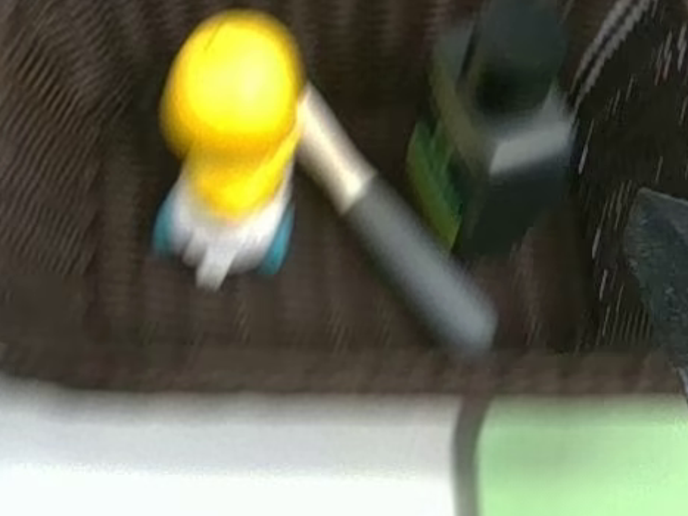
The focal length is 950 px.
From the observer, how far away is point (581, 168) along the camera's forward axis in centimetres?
47.2

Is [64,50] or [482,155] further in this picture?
[64,50]

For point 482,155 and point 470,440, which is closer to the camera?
point 482,155

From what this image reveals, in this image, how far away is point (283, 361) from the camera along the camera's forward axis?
33.5 centimetres

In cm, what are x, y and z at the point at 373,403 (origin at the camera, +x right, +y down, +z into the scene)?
(0.9, 5.1, 33.8)

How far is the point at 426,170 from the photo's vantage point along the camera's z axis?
433mm

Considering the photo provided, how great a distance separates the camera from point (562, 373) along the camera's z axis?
0.34m

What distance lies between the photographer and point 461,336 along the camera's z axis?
0.42 metres

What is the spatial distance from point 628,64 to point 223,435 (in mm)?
243

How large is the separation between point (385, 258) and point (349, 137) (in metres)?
0.08

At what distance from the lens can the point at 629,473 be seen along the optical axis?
0.42 metres

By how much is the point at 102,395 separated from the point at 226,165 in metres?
0.10

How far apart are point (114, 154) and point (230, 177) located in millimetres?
110

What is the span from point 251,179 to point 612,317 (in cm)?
17.4

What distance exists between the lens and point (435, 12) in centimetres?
42.5

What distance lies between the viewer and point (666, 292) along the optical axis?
123 mm

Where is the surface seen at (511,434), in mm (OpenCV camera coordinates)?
(71, 76, 424)

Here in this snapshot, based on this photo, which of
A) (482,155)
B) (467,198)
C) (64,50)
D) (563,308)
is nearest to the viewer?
(482,155)

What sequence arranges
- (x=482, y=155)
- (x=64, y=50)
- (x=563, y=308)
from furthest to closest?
(x=563, y=308)
(x=64, y=50)
(x=482, y=155)

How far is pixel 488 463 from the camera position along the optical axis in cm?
41.8

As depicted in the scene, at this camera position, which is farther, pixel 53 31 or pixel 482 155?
pixel 53 31

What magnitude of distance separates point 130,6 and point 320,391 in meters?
0.20

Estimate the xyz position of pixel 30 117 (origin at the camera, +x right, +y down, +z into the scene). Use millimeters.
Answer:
(-131, -58, 381)
